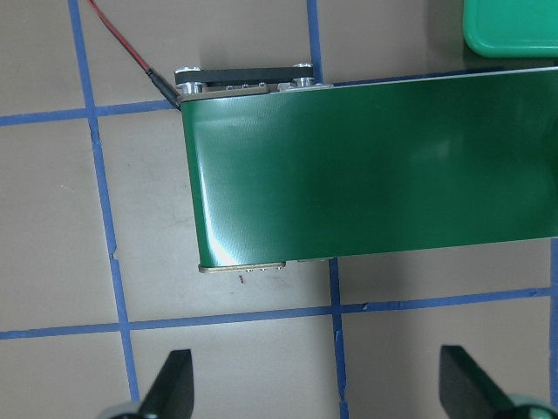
1. I want the depth gap: how far behind point (210, 233) is point (423, 261)?
Estimated 75 mm.
2. From where this photo was taken, how far away is point (179, 317)?
Its depth is about 456 mm.
3. Where along the depth axis is point (4, 340), counting from the camera?
Its depth is about 464 mm.
4. What distance is point (65, 34) from the camera at?
I'd estimate 411 mm.
5. what's the real distance point (210, 233) to point (333, 352)
That's roughly 208 mm.
